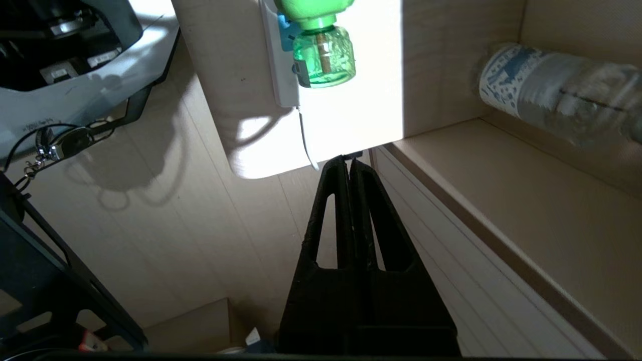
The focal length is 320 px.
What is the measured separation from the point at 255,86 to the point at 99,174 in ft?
3.534

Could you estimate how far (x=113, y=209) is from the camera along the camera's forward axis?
1189 millimetres

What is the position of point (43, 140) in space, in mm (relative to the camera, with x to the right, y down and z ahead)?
(-652, -97, 753)

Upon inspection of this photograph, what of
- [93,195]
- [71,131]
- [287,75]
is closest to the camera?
[287,75]

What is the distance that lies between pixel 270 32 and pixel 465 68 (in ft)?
0.734

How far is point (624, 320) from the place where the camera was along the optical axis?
173 millimetres

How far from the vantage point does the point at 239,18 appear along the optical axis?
0.927 ft

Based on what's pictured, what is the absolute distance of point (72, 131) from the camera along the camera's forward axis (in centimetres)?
77.1

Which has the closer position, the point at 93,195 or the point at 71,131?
the point at 71,131

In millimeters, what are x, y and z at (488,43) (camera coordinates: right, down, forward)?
(185, -154, 358)

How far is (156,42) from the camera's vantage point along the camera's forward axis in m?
0.743

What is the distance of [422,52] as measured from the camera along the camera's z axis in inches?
13.49

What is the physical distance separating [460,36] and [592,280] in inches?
10.38

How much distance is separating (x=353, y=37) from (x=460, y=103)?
15.8 cm

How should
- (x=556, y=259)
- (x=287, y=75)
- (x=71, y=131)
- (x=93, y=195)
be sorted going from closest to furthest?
(x=556, y=259), (x=287, y=75), (x=71, y=131), (x=93, y=195)

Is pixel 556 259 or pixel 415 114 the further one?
pixel 415 114

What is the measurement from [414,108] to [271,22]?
0.601 feet

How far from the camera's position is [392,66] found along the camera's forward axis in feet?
1.122

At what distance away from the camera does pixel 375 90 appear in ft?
1.144

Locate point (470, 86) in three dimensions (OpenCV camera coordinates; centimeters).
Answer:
(17.3, -11.2, 37.7)

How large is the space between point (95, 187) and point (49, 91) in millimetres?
493

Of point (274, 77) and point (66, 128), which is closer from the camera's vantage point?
point (274, 77)

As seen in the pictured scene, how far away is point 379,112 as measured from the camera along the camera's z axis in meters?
0.363
